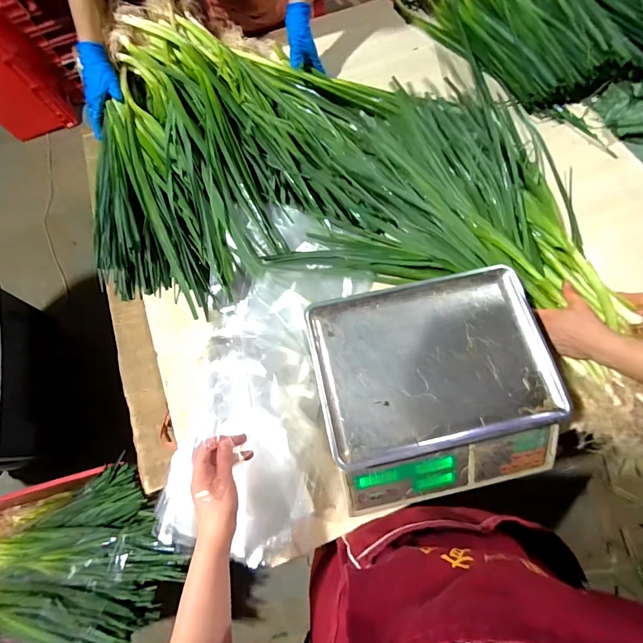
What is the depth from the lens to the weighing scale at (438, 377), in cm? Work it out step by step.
Edges: (322, 416), (556, 362)
Actual size parallel to the image plane: about 37.2 cm
Apparent size = sqrt((556 - 322)^2 + (416 - 362)^2) = 240 px
Focal length: about 360 px
Depth = focal length * actual size / apparent size = 360 * 37.2 / 240 = 55.8 cm
